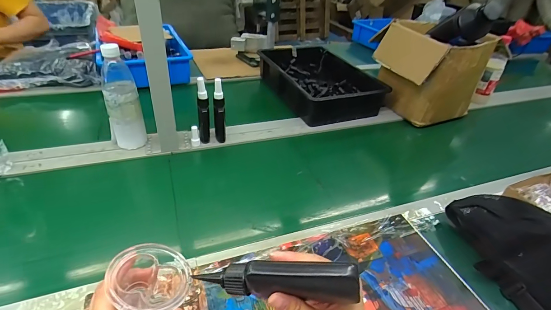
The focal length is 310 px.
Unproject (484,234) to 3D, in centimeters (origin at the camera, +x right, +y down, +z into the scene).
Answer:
(35.5, 13.5, 52.0)

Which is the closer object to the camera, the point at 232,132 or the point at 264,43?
the point at 232,132

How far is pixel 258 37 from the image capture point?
3.859 feet

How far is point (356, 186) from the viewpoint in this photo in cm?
112.3

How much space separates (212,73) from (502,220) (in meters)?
0.965

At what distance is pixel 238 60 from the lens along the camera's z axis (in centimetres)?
120.9

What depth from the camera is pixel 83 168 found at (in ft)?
2.299

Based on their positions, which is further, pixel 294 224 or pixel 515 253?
pixel 294 224

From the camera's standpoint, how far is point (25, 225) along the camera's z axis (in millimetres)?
693

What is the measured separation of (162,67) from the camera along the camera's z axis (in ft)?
2.036

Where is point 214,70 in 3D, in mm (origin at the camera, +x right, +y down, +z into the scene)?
(-230, -318, 1150)

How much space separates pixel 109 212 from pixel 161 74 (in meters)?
0.403

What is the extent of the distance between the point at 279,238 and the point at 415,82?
57.7 centimetres

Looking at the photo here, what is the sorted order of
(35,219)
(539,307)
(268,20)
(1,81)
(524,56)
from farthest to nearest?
(524,56)
(268,20)
(1,81)
(35,219)
(539,307)

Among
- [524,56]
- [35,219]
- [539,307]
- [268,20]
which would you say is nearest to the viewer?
[539,307]

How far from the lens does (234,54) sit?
1.250 meters

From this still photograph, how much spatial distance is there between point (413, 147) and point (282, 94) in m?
0.437

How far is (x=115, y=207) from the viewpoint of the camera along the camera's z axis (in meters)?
0.791

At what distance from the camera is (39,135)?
97.3 cm

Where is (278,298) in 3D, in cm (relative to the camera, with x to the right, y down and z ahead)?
(0.3, 11.5, 24.5)

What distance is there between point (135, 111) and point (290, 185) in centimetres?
64.4

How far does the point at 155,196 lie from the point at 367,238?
0.571 meters
